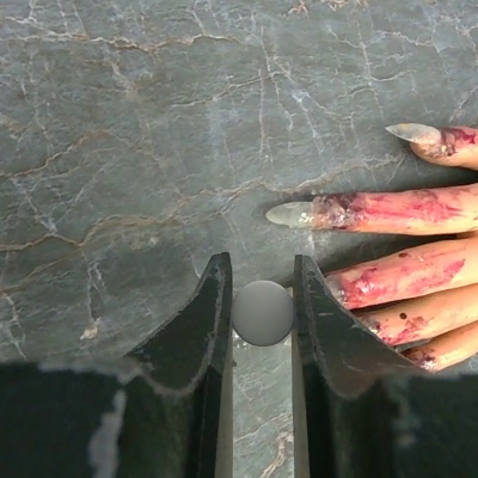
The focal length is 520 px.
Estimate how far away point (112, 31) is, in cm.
15.5
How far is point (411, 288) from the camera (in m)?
0.18
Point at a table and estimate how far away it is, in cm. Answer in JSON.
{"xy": [118, 60], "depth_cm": 15.5}
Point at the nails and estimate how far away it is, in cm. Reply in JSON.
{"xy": [293, 214], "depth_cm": 17.5}
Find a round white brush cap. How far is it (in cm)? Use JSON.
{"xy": [263, 313], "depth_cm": 12.0}
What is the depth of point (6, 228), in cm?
13.9
